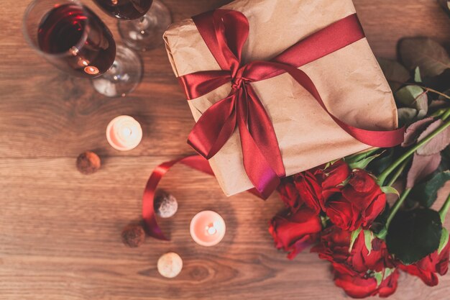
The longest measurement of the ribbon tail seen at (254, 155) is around 4 inches.
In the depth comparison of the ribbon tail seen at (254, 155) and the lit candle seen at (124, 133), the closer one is the ribbon tail.
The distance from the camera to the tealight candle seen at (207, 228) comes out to 24 inches.
